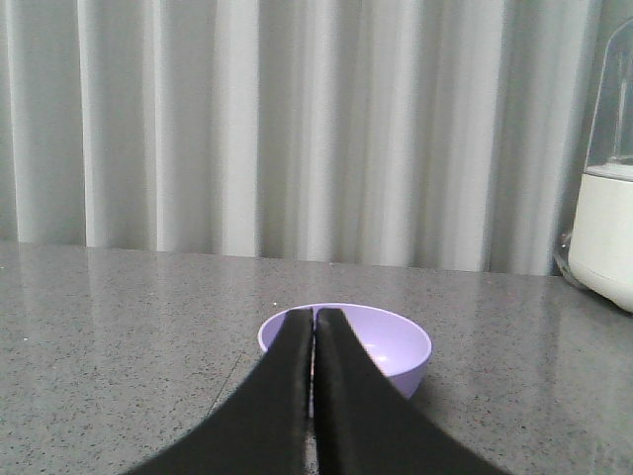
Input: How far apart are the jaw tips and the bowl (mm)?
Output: About 314 mm
